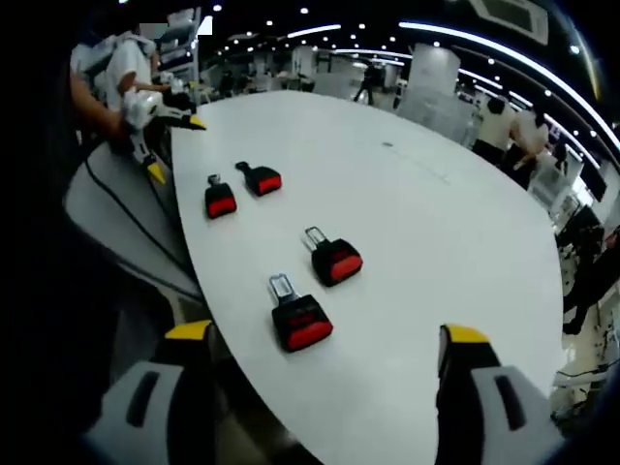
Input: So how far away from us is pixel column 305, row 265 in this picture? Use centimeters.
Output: Around 26.3 cm.
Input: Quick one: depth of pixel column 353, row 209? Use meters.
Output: I'd say 0.346 m.
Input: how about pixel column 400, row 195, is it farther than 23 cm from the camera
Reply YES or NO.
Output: YES
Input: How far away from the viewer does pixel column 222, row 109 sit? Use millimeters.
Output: 966 mm or so.
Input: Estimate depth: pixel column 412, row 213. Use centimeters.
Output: Close to 35.4 cm.
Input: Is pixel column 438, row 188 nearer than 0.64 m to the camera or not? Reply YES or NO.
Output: YES
